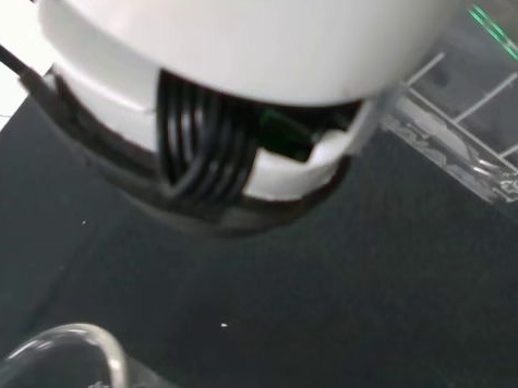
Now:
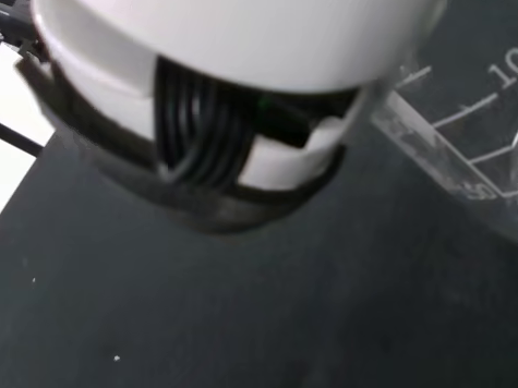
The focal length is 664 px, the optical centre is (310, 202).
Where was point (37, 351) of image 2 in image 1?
[113, 296]
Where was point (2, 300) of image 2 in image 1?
[41, 232]
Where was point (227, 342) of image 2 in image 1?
[348, 339]
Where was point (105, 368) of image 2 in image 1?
[209, 331]
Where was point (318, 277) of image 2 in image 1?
[435, 307]
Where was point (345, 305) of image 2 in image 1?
[464, 336]
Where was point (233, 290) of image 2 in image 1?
[347, 296]
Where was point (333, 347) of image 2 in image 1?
[456, 365]
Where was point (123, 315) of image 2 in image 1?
[220, 287]
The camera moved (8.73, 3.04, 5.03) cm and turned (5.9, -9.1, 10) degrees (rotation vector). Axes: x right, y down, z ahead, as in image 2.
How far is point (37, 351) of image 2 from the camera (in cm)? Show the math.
Match in image 1: (113, 296)
Lens distortion: small
Without the rotation = (113, 296) rotated by (-5.9, 9.1, -10) degrees = (245, 386)
Disparity in x = 245 - 37 = 208 px
Pixels from centre = 245 - 310 = -65 px
Depth = (focal length * move right - pixels from centre * move ahead) / disparity = (664 * 8.73 - (-65) * 5.03) / 208 = (5796.72 - (-326.95)) / 208 = 6123.67 / 208 = 29.4 cm
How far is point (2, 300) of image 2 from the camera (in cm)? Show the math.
Match in image 1: (41, 232)
Lens distortion: small
Without the rotation = (41, 232) rotated by (-5.9, 9.1, -10) degrees = (169, 334)
Disparity in x = 169 - 2 = 167 px
Pixels from centre = 169 - 310 = -141 px
Depth = (focal length * move right - pixels from centre * move ahead) / disparity = (664 * 8.73 - (-141) * 5.03) / 167 = (5796.72 - (-709.23)) / 167 = 6505.95 / 167 = 39.0 cm
